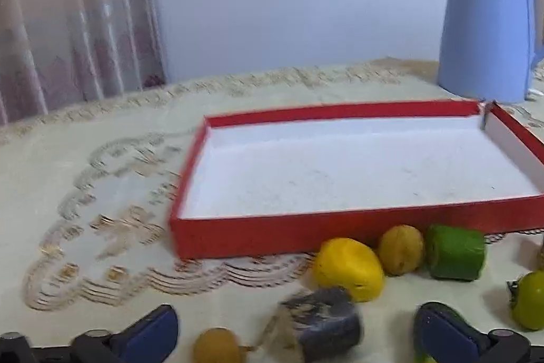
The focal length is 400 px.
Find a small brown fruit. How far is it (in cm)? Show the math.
Position in the image: (402, 250)
Opposite edges: (394, 227), (408, 273)
Size in pixels = √((408 − 394)² + (273 − 227)²) = 48 px
Physical size ≈ 3.0 cm
Depth = focal length × physical size ÷ size in pixels = 400 × 3.0 ÷ 48 = 25.0 cm
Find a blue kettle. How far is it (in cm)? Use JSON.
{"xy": [496, 29], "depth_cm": 47.1}
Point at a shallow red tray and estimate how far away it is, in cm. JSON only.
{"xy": [408, 217], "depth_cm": 24.8}
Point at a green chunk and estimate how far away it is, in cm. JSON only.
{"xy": [454, 252], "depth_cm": 22.3}
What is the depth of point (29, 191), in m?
0.365
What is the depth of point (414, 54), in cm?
122.7
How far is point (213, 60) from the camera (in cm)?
127.9
